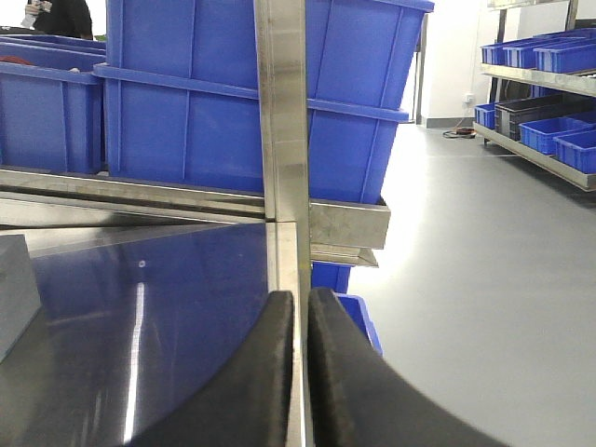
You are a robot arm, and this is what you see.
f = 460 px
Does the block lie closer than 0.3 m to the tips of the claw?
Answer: No
